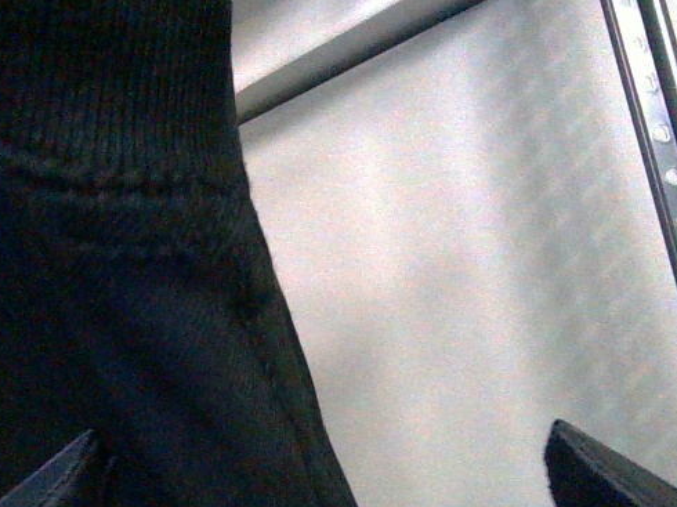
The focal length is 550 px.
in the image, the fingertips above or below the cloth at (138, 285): below
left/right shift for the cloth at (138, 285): left: 24 millimetres
